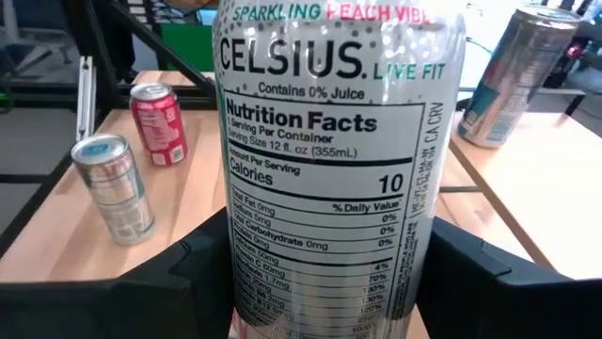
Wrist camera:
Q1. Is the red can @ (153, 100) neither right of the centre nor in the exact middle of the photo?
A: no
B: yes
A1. B

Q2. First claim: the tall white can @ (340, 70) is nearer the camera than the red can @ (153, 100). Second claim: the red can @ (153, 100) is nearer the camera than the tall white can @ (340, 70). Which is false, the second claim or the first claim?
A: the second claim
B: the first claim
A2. A

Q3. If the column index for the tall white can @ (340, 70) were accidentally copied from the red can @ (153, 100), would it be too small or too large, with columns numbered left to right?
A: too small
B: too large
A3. A

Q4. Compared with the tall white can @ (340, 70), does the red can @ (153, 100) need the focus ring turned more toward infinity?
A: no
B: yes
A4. B

